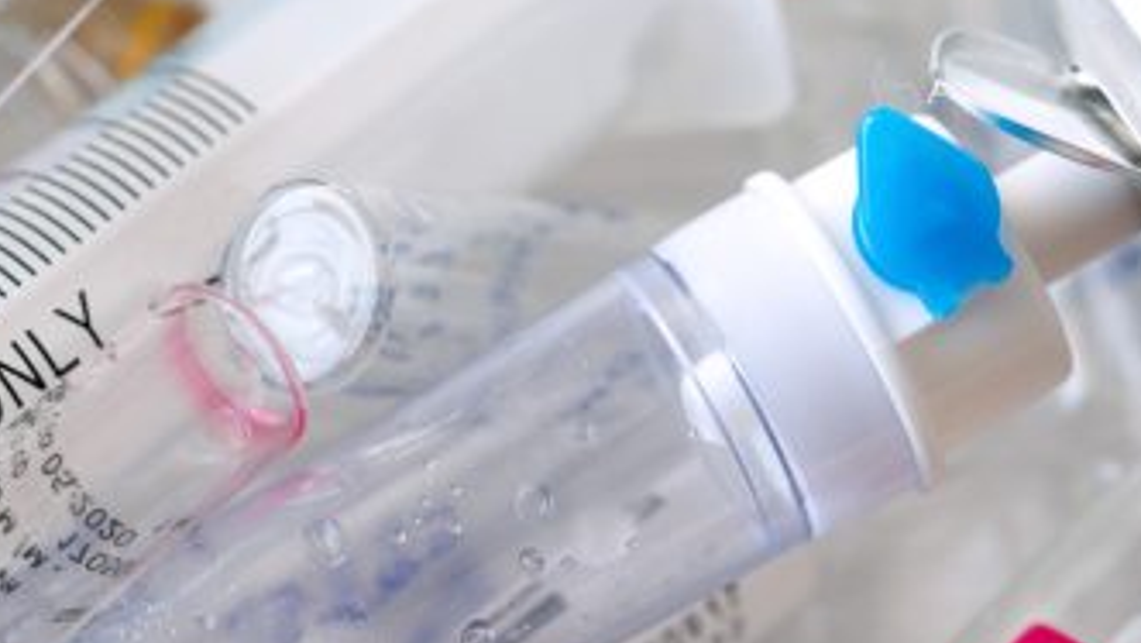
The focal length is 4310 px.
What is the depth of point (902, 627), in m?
0.34
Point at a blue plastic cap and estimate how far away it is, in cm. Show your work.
Pixel: (926, 214)
Edge pixels: (874, 111), (967, 297)
Span in pixels = sqrt((967 - 874)^2 + (297 - 111)^2) = 208 px
Real span ≈ 1.3 cm
Depth = focal length * real span / span in pixels = 4310 * 1.3 / 208 = 26.9 cm
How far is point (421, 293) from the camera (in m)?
0.32
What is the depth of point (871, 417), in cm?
28.1
